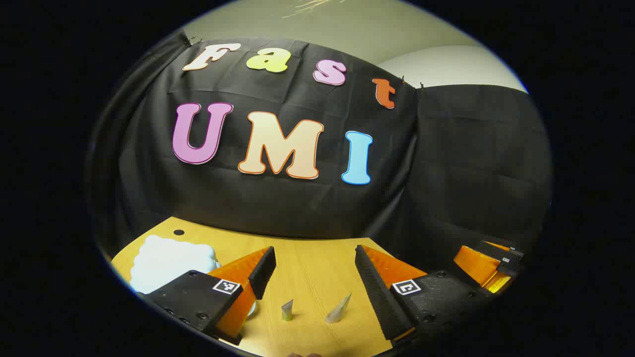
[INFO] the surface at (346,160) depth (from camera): 30.5 inches
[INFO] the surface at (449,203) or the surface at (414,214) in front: the surface at (449,203)
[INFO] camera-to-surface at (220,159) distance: 26.3 inches
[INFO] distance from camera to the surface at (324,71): 28.6 inches
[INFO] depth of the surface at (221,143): 25.8 inches
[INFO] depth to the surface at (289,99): 28.2 inches
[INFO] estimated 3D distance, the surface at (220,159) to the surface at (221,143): 3.6 inches
